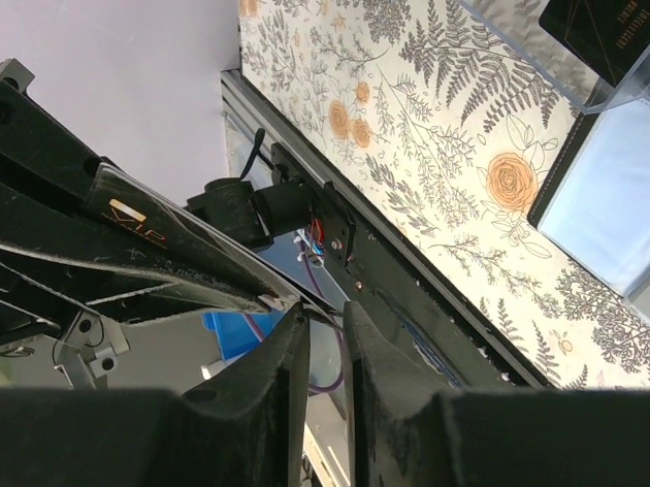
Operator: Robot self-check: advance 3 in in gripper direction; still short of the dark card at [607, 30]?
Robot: Yes
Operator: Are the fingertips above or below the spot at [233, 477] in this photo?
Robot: Above
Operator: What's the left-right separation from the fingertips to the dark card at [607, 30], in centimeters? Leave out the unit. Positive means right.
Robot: 11.6
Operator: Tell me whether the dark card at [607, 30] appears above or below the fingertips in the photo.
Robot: Above
